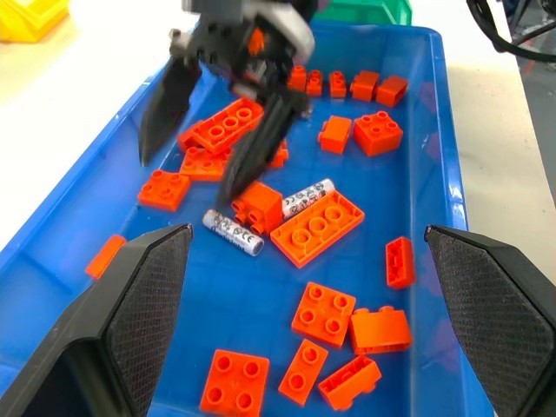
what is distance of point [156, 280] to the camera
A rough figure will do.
7cm.

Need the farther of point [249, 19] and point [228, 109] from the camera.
Point [228, 109].

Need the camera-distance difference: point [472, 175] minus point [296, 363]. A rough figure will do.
10cm.

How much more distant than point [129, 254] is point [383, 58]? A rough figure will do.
25cm.

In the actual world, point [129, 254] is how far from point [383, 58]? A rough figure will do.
33cm.

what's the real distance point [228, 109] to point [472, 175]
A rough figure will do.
21cm.

